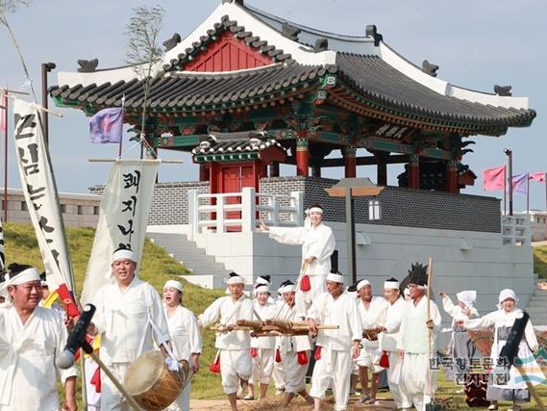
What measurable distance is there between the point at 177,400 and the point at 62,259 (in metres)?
1.75

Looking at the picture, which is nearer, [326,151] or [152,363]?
[152,363]

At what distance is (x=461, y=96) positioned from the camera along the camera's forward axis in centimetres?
3308

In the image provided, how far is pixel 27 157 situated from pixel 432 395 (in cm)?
561

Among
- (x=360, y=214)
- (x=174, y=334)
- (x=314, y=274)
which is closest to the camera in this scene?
(x=174, y=334)

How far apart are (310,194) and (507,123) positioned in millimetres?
8338

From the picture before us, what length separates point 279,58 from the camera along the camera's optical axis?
26.5 metres

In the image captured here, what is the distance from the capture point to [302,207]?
81.3 feet

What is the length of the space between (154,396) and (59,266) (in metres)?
2.65

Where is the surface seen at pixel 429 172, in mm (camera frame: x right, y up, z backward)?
(4162, 874, -32154)

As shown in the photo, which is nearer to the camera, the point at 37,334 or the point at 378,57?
the point at 37,334

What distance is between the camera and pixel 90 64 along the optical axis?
27.4m

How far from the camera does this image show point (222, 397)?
17022 mm

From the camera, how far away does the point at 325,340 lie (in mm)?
14120

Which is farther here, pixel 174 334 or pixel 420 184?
pixel 420 184

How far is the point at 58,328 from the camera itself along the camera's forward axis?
352 inches

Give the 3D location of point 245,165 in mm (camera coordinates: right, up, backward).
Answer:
(-602, 872, -26022)

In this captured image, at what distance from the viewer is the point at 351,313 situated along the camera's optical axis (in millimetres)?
14079

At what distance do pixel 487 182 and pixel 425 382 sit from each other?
24.8m

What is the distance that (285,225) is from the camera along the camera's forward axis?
79.5 ft

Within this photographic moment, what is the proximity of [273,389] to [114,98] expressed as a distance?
9665 mm

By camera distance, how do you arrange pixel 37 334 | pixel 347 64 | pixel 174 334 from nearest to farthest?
pixel 37 334 → pixel 174 334 → pixel 347 64

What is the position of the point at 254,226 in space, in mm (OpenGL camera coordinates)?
(-373, -411, -23395)
